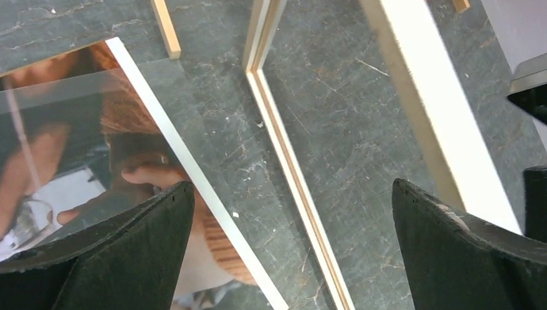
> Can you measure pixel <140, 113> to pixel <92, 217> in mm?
126 millimetres
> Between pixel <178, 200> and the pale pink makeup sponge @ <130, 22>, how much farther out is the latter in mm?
Pale pink makeup sponge not visible
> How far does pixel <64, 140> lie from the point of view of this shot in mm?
382 millimetres
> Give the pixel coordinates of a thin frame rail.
<295, 174>
